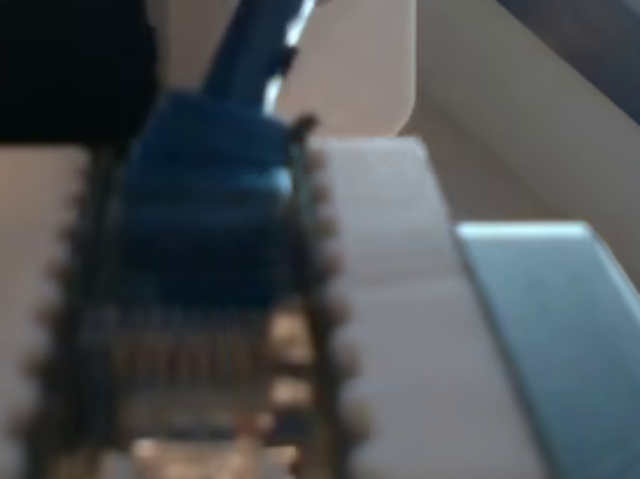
Prompt: What's the depth to the point at (508,108) in millimetres?
Response: Maybe 2924 millimetres.

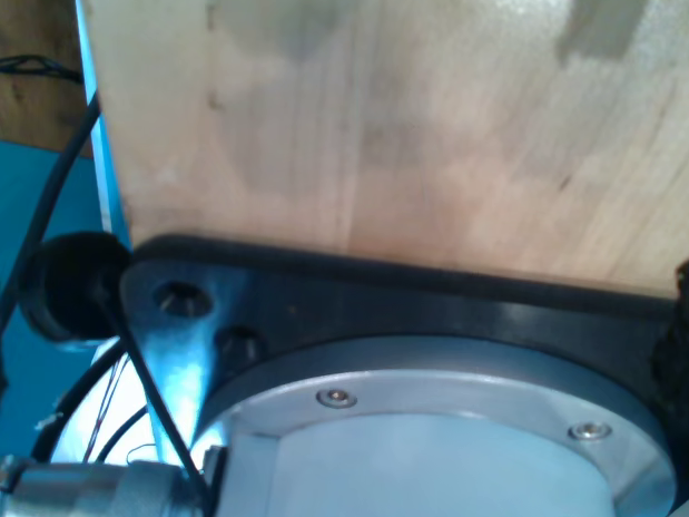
Prompt: What's the depth to the point at (367,13) in millimetres?
Response: Maybe 97 millimetres.

